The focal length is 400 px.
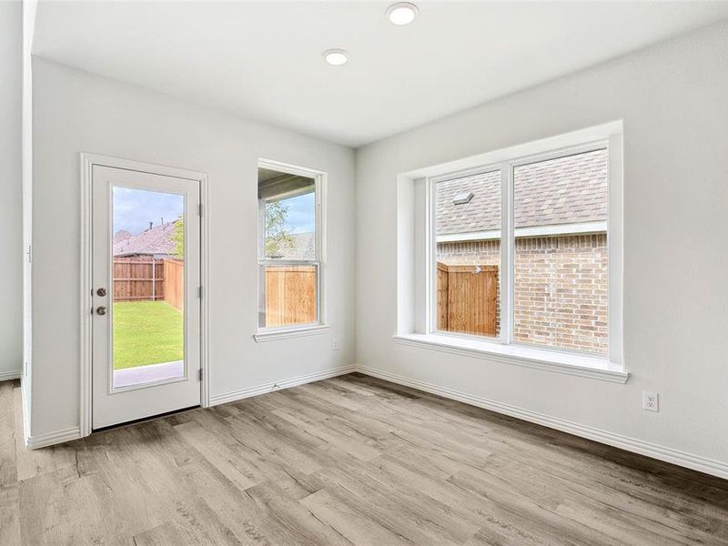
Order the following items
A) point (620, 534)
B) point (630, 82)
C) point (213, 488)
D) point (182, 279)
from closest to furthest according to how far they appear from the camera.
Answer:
1. point (620, 534)
2. point (213, 488)
3. point (630, 82)
4. point (182, 279)

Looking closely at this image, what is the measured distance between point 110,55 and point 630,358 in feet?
13.1

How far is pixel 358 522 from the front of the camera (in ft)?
6.28

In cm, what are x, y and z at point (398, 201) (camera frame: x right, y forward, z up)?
(36, 424, 75)

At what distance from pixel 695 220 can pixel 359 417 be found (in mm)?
2643

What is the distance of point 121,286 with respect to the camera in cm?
303

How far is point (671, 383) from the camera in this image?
8.25 ft

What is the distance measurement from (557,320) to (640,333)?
682 mm

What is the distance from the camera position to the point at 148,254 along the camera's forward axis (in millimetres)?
3148

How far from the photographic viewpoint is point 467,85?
3.09 m

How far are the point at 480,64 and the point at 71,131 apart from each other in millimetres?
2896

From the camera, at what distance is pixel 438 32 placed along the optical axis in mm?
2405

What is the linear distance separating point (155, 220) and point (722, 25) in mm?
3956

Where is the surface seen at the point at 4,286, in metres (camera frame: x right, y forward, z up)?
(-4.10, 4.51, -0.15)

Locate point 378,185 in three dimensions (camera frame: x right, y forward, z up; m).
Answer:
(0.15, 4.46, 0.98)

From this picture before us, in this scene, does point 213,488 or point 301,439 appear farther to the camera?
point 301,439

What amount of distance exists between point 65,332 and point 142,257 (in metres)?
0.73

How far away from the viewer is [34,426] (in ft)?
8.63

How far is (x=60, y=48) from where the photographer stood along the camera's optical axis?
2541 millimetres

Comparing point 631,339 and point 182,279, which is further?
point 182,279

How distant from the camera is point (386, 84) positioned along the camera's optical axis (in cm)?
307

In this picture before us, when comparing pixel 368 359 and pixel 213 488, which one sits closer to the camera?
pixel 213 488

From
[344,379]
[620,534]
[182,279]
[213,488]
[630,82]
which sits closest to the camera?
[620,534]
